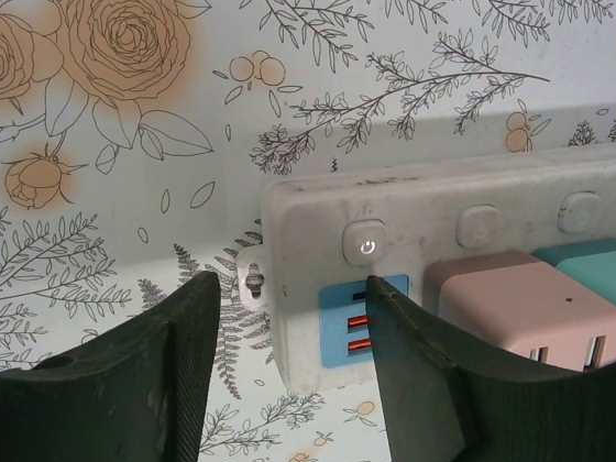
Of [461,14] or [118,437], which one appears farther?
[461,14]

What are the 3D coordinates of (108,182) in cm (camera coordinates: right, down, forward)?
(-7.0, -1.7, 14.7)

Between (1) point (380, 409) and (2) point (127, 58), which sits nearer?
(2) point (127, 58)

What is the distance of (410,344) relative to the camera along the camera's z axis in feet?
0.295

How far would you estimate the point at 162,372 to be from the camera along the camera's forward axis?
0.087 metres

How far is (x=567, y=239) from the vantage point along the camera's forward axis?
164 millimetres

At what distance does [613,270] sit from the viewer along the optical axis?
0.142 m

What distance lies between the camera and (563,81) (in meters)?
0.178

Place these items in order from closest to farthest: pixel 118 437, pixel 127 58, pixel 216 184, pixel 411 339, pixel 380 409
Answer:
pixel 118 437
pixel 411 339
pixel 127 58
pixel 216 184
pixel 380 409

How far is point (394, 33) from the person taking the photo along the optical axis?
15.4 cm

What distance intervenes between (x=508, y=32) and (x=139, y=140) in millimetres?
142

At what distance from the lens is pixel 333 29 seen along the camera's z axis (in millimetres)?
149

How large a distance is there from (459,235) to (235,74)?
9.5 cm

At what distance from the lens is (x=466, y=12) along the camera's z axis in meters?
0.158

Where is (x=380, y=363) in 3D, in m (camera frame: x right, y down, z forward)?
(0.020, 0.037, 0.122)

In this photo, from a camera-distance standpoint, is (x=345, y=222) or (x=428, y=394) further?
(x=345, y=222)

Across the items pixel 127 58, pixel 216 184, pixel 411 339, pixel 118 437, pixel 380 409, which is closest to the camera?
pixel 118 437

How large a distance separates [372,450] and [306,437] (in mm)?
39

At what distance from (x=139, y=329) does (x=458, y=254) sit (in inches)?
4.34

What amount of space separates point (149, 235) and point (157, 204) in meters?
0.013

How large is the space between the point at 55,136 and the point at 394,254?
12.0 cm

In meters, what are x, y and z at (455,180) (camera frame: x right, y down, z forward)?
(0.050, -0.017, 0.149)

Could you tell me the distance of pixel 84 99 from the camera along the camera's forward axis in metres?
0.136
